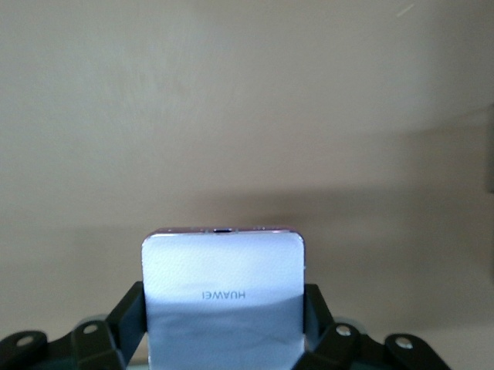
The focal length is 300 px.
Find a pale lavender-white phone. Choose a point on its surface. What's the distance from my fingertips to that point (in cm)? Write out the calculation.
Where the fingertips would meet: at (229, 294), depth: about 16.4 cm
Pale lavender-white phone: at (224, 288), depth: about 13.3 cm
Forward = object depth - fingertip depth = 13.3 - 16.4 = -3.1 cm
Right of the fingertips: about 0.0 cm
Down from the fingertips: about -1.4 cm
Distance = sqrt(forward^2 + right^2 + down^2) = sqrt((-3.1)^2 + 0.0^2 + (-1.4)^2) = 3.4 cm
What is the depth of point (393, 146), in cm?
29.1
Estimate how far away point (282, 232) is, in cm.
13.4
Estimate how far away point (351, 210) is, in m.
0.298
